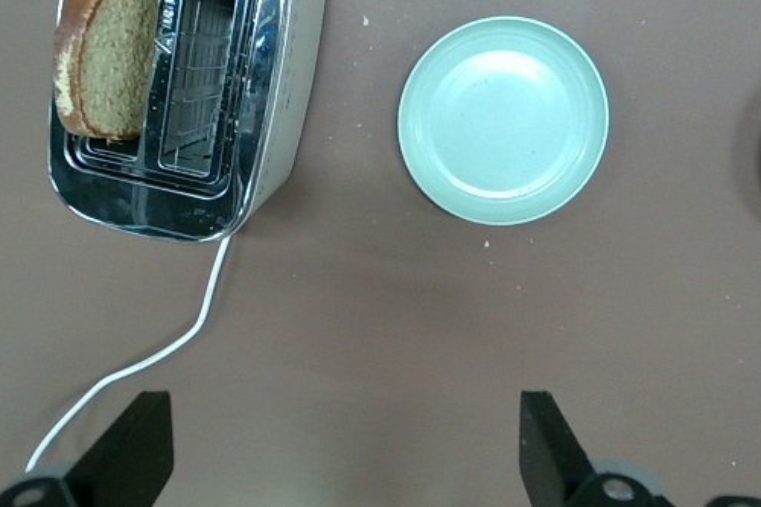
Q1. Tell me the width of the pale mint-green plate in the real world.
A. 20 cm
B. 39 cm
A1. A. 20 cm

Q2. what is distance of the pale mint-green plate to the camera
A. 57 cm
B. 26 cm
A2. A. 57 cm

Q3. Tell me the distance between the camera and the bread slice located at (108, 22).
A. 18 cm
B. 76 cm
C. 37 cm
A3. C. 37 cm

